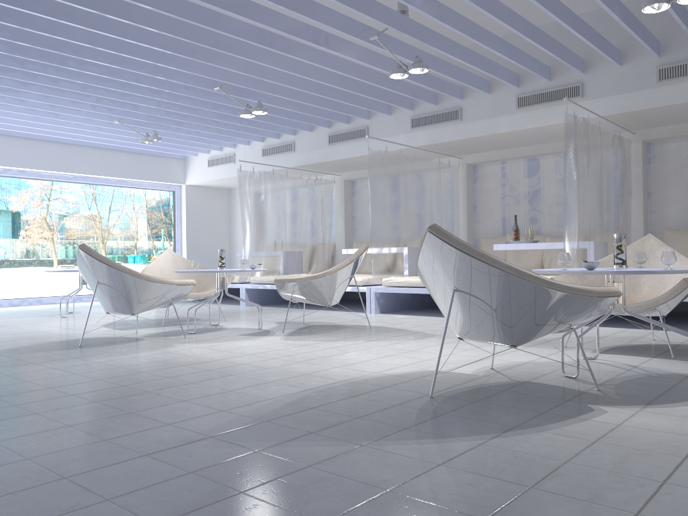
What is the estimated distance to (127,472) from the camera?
1720 mm

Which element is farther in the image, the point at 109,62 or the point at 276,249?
the point at 276,249

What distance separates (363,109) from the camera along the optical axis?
7798 millimetres

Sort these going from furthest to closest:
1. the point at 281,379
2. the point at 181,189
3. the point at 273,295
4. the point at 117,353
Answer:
the point at 181,189
the point at 273,295
the point at 117,353
the point at 281,379

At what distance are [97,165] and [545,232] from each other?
683 centimetres

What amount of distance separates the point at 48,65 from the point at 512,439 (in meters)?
5.72

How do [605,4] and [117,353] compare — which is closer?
[117,353]

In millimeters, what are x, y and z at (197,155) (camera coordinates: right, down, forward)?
(-2555, -1791, 10418)

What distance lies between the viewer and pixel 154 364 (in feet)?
11.6

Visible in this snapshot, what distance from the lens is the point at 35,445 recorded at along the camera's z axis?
6.53 ft

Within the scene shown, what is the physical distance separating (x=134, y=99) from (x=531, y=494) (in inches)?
258

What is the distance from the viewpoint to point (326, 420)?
7.39 ft

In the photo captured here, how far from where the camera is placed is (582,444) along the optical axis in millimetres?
1913

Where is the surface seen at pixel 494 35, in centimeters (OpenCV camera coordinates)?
(134, -198, 532)

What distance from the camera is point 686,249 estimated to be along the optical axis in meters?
6.26

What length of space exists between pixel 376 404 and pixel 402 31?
344cm

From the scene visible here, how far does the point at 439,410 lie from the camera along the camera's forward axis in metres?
2.36

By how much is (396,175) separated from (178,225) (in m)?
5.17

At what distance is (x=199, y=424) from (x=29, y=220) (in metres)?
9.59

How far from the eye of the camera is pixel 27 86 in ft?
20.7

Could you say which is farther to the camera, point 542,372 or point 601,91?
point 601,91

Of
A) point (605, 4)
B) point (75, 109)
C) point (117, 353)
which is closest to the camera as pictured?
point (117, 353)

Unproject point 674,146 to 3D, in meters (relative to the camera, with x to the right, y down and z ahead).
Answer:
(3.66, -1.24, 6.59)
